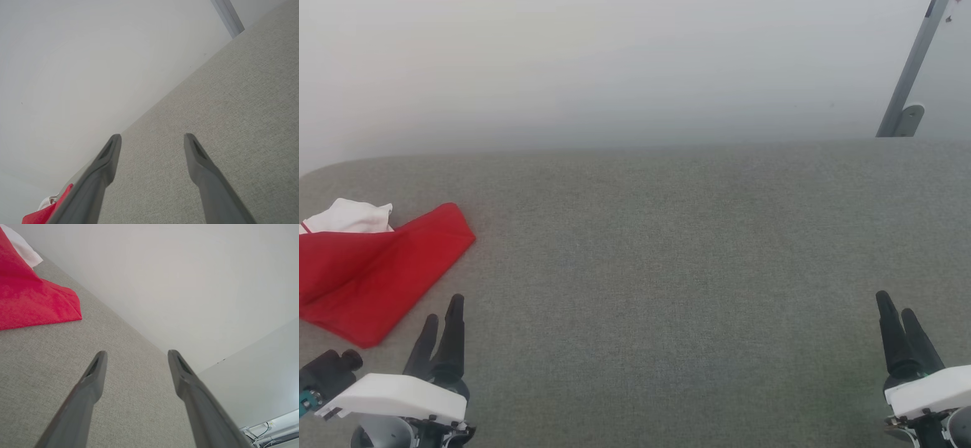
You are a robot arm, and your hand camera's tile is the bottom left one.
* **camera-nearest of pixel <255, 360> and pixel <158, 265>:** pixel <158, 265>
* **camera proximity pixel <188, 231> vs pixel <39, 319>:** pixel <39, 319>
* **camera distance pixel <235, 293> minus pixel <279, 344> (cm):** -28
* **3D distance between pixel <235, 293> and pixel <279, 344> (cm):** 52
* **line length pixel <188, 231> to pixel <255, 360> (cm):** 84
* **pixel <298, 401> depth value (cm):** 122
